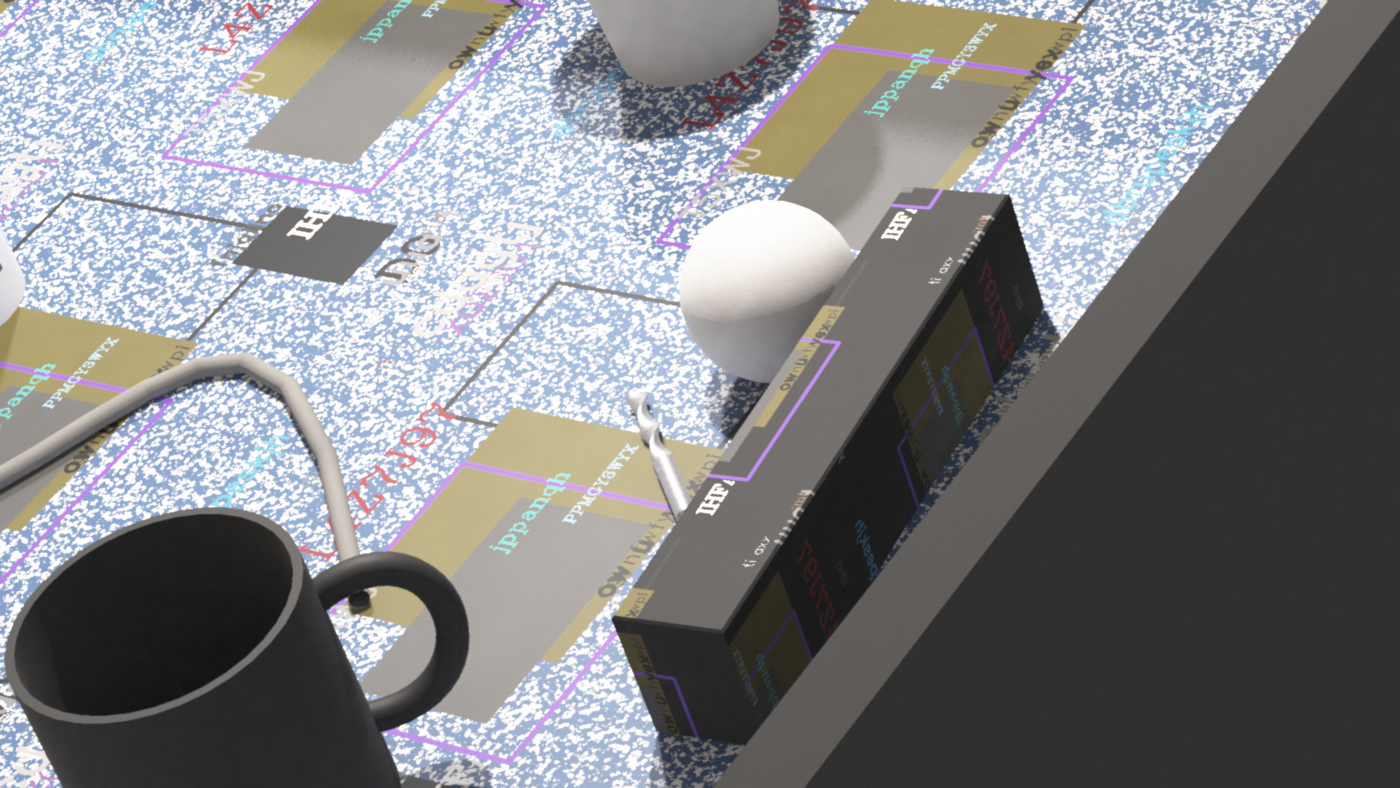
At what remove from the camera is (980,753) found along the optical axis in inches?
39.65

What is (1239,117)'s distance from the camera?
1.094 metres

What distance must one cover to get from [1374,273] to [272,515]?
0.457 meters

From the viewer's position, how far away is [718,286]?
1.400m

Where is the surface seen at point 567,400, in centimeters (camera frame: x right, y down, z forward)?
(-4.2, 0.2, 145.8)

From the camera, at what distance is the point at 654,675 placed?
4.269ft

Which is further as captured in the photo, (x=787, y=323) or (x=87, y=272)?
(x=87, y=272)

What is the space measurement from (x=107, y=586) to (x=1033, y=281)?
30.4cm

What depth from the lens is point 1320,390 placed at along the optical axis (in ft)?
3.632

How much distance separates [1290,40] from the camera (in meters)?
1.498

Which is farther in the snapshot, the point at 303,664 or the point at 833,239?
the point at 833,239

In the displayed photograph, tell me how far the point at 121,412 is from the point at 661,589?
29.3 centimetres

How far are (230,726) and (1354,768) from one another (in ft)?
1.033

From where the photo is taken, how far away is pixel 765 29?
1583mm

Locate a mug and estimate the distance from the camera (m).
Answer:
[193,627], 1.345 m

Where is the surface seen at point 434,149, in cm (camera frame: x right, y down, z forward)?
(-9.3, -8.6, 159.6)

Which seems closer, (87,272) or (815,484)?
(815,484)

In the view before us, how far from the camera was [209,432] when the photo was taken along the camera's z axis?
150.2 centimetres
